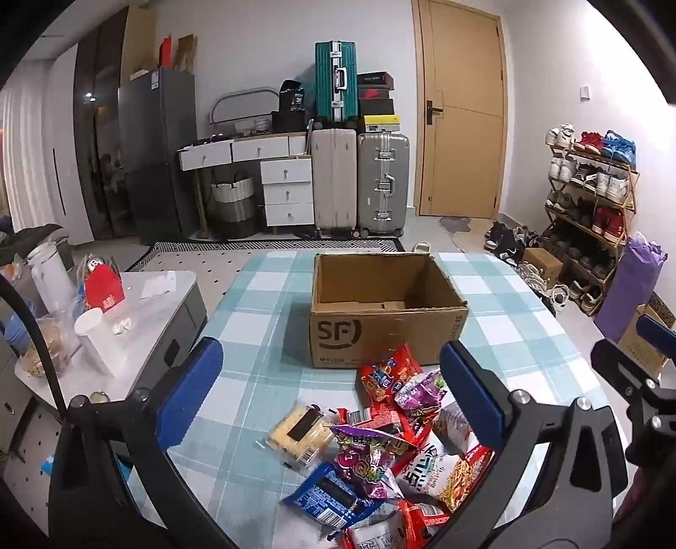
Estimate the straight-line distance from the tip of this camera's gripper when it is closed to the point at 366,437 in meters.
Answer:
0.148

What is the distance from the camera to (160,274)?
733mm

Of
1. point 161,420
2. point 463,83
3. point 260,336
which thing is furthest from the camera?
point 463,83

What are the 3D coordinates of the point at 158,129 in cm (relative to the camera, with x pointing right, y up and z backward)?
(-136.8, 108.4, -149.6)

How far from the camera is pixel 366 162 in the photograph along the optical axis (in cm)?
172.2

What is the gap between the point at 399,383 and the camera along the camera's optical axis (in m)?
0.281

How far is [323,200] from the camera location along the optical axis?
1849 millimetres

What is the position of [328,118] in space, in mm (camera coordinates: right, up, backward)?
(-35, 1061, -1659)

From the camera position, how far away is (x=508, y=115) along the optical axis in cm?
204.7

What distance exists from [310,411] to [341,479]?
94 mm

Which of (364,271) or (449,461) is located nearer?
(449,461)

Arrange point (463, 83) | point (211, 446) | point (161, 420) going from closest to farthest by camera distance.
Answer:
1. point (161, 420)
2. point (211, 446)
3. point (463, 83)

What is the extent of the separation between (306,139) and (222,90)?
1135mm

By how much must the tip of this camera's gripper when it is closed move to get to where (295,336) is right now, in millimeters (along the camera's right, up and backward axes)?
(-60, -78, -279)

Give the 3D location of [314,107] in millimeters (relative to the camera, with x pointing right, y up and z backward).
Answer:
(-139, 1208, -1712)

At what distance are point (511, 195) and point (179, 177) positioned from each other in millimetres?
3338

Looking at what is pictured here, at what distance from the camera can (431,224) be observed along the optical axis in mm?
2313

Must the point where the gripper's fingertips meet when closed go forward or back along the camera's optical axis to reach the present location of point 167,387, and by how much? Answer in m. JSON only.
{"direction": "back", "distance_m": 0.067}

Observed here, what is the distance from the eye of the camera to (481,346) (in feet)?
1.216

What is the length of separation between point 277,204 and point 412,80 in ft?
5.739

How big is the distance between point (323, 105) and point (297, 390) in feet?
6.064

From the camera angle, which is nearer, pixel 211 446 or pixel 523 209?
pixel 211 446

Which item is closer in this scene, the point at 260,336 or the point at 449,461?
the point at 449,461

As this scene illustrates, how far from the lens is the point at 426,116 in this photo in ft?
6.916

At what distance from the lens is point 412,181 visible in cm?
243.1

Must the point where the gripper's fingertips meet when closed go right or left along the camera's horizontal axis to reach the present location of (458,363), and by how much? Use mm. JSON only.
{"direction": "right", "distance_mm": 46}

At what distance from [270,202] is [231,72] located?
1.410 m
